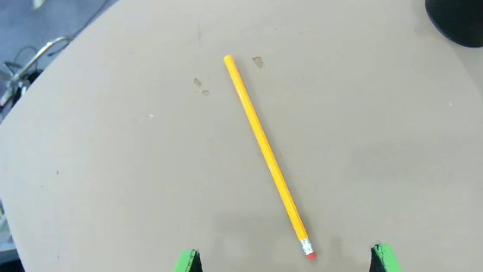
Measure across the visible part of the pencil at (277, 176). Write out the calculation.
Actual size ≈ 18.4 cm
Edges: (226, 56), (313, 260)
Size in pixels = √((313 - 226)² + (260 - 56)²) = 222 px
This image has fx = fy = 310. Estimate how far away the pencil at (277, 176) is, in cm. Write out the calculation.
Depth = focal length · actual size / size in pixels = 310 · 18.4 / 222 = 25.7 cm
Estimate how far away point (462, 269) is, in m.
0.22
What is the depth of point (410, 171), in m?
0.23
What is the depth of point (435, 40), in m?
0.24
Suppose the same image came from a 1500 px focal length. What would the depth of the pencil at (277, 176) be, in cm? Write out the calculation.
Depth = focal length · actual size / size in pixels = 1500 · 18.4 / 222 = 124.3 cm
